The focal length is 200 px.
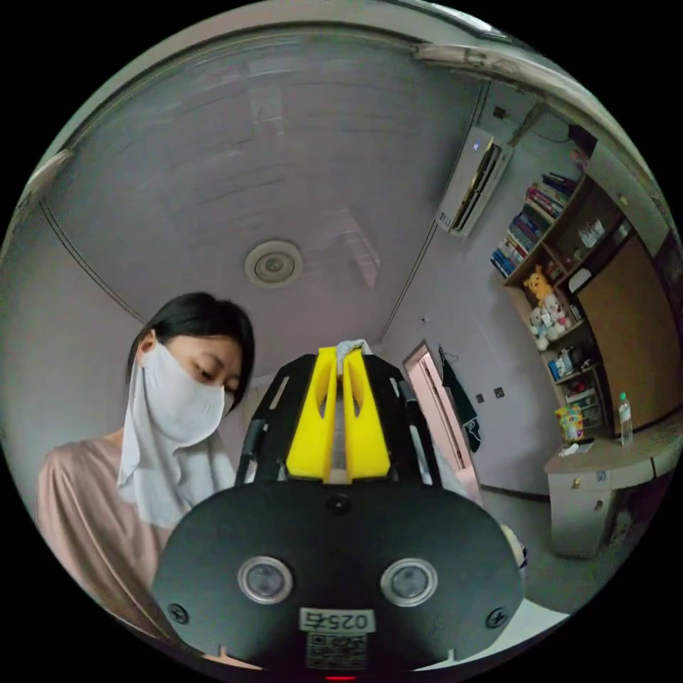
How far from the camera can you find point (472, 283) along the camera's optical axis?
1319 mm

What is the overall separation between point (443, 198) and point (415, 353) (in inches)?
69.94

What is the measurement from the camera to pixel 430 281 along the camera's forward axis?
70.09 inches

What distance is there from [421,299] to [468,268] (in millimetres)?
724

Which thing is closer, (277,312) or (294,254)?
(294,254)

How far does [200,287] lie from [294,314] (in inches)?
38.05

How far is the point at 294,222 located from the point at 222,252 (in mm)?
521

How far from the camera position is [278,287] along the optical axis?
63.76 inches

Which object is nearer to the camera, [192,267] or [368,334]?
[192,267]

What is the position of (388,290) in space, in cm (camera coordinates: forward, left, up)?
(217.7, -51.6, 67.3)

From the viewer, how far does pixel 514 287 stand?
35.17 inches

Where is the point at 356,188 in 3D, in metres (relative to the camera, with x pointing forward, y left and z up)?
(1.035, -0.089, 1.024)

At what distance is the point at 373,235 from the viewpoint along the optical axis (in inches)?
56.08

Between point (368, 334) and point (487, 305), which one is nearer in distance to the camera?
point (487, 305)

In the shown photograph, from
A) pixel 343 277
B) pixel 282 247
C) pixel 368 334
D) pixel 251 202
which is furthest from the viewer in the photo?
pixel 368 334

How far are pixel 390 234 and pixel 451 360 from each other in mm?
1289

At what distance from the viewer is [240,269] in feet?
4.30

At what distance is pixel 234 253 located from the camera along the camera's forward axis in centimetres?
117.3

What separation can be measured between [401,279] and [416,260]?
284 mm

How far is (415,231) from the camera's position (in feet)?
4.85

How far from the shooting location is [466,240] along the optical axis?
1220 mm

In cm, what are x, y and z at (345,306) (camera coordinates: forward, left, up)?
(221.6, -3.7, 48.6)

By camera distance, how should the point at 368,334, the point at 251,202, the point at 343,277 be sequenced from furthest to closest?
the point at 368,334, the point at 343,277, the point at 251,202
